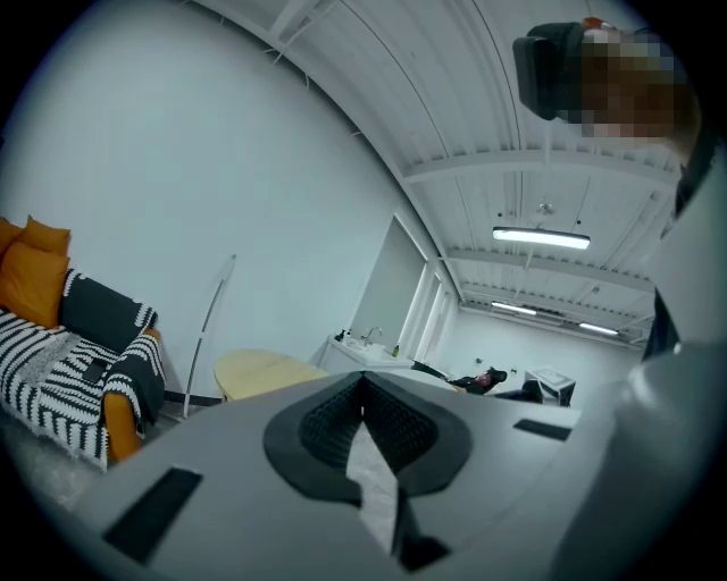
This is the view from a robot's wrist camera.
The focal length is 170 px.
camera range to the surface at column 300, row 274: 1.2 meters
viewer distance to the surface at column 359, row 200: 1.5 meters
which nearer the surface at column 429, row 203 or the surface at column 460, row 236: the surface at column 429, row 203
